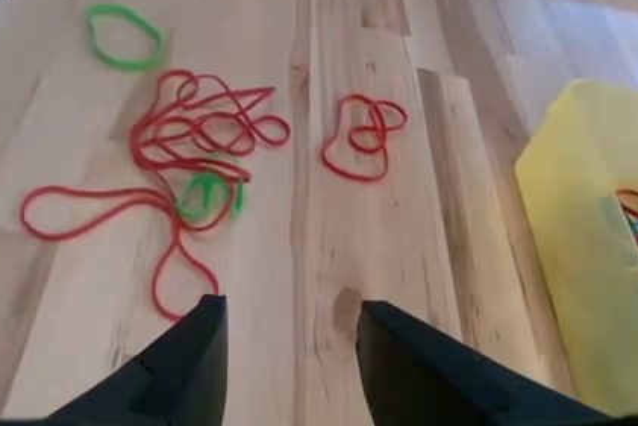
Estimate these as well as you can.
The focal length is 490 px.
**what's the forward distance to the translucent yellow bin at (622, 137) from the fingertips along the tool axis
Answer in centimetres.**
approximately 24.0 centimetres

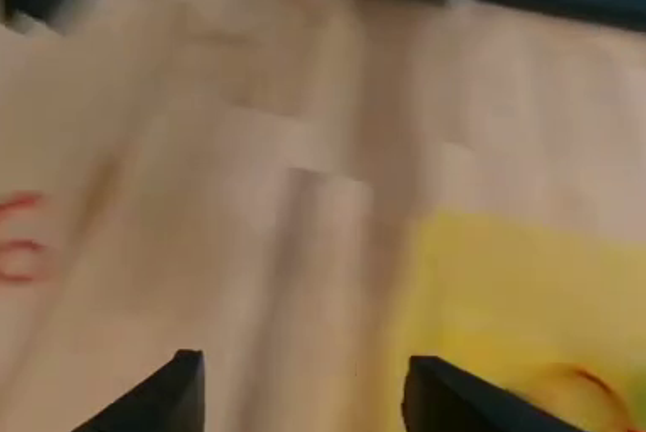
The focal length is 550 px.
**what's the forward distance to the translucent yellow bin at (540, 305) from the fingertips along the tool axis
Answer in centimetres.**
approximately 15.3 centimetres

